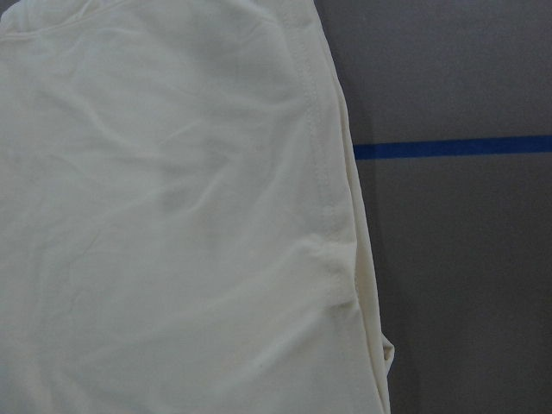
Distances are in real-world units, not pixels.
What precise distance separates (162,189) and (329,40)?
0.506 ft

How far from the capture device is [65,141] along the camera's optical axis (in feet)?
0.990

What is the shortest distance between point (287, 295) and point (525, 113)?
18.1 cm

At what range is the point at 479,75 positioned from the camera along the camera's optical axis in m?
0.244

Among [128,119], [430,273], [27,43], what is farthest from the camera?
[27,43]

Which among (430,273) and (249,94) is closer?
(430,273)

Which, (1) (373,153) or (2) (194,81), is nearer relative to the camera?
(1) (373,153)

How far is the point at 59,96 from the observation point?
0.304m

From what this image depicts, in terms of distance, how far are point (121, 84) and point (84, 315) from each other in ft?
0.567

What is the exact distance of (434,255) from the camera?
24.5cm

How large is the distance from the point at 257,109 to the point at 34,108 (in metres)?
0.179

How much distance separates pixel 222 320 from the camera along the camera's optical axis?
26.8 centimetres

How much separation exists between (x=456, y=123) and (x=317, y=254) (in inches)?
4.64

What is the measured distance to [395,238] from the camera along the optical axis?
0.251m

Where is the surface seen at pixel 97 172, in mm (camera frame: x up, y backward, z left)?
(25, -295, 133)

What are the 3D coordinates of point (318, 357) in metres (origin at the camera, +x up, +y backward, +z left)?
(-0.095, -0.251, -0.026)

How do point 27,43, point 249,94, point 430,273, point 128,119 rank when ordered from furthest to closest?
point 27,43
point 128,119
point 249,94
point 430,273

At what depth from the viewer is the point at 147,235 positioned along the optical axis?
0.936ft

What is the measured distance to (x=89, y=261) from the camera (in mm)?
294

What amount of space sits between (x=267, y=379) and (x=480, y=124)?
20.8 cm

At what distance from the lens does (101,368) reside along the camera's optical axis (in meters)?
0.290

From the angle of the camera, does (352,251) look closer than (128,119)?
Yes

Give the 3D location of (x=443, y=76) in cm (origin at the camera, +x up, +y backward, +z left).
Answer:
(8.1, -24.8, -10.4)
